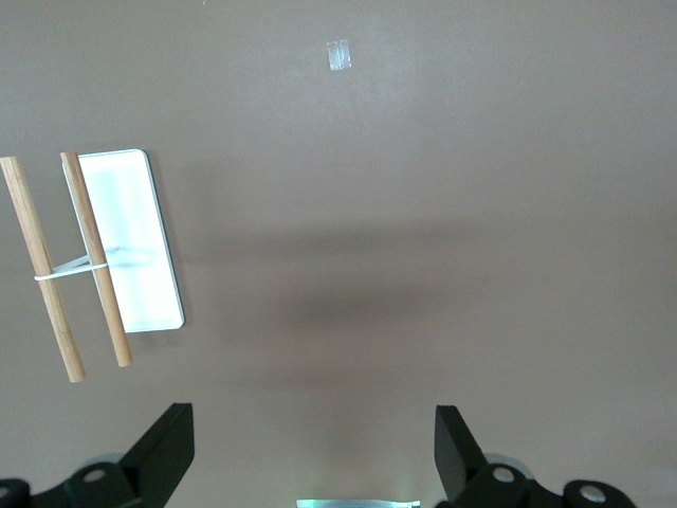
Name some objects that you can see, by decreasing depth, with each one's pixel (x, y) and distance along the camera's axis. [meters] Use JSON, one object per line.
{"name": "shiny light blue object", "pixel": [121, 191], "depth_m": 0.515}
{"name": "clear tape piece", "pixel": [339, 53], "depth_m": 0.466}
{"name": "white rack with wooden rods", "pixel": [46, 274], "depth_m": 0.405}

